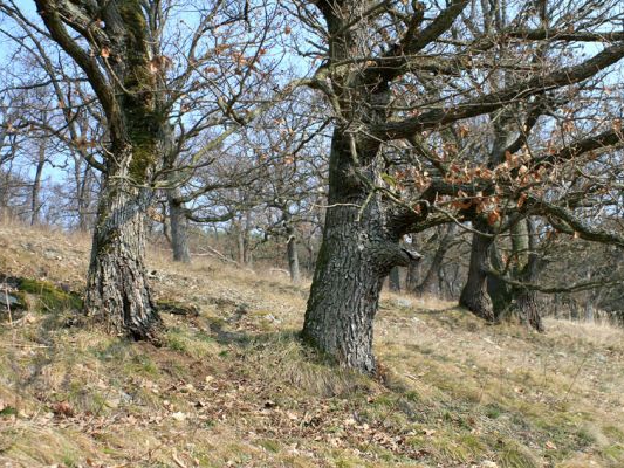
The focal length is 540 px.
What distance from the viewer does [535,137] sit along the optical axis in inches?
392

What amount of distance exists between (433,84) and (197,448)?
16.2 ft

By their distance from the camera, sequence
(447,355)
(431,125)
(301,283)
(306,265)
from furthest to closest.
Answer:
1. (306,265)
2. (301,283)
3. (447,355)
4. (431,125)

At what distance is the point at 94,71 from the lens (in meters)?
5.54

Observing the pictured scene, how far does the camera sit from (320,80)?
20.0ft

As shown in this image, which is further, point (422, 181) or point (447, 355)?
point (447, 355)

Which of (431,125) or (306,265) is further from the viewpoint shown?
(306,265)

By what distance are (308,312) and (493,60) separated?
3576 mm

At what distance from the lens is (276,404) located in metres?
5.59

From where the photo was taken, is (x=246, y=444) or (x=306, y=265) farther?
(x=306, y=265)

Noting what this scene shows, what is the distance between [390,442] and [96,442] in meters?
2.62

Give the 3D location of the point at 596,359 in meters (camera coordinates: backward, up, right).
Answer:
(-10.40, -2.45, 5.54)

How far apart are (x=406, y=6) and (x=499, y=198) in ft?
10.1

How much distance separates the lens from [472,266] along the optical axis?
42.4 feet

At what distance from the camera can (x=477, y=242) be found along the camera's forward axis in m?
13.0

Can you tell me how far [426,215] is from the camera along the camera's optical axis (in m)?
6.30

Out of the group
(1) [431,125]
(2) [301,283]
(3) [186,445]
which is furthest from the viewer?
(2) [301,283]

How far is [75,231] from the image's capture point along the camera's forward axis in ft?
50.3

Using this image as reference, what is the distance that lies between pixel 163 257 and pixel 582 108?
11.3 metres

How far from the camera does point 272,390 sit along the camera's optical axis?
5837 mm

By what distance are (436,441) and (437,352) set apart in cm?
357

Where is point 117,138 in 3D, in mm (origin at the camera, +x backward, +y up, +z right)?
(-6083, 1062, -2162)

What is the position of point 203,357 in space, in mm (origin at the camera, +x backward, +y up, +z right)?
(-6232, -1415, -1245)
